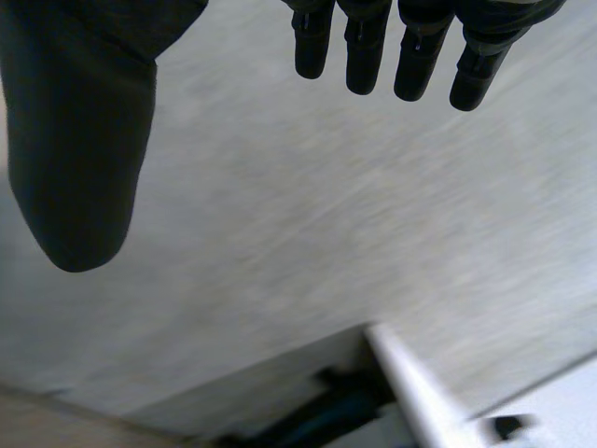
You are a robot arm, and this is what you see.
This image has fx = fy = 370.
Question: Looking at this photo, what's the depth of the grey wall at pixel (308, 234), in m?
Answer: 0.86 m.

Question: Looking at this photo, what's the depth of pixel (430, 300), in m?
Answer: 1.12 m.

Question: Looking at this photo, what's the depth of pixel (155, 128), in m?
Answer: 0.64 m.

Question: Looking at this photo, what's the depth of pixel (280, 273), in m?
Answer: 0.91 m.

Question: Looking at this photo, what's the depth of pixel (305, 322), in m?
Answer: 1.05 m.

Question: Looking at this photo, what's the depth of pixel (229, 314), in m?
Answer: 0.95 m.

